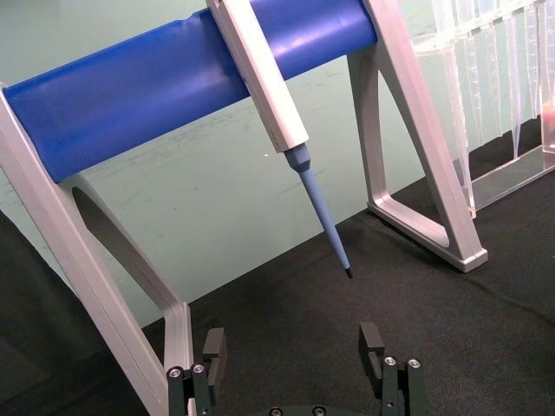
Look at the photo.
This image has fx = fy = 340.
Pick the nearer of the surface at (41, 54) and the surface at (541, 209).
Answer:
the surface at (541, 209)
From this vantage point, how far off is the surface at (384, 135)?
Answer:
78.3 cm
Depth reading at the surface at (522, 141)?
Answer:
45.9 cm
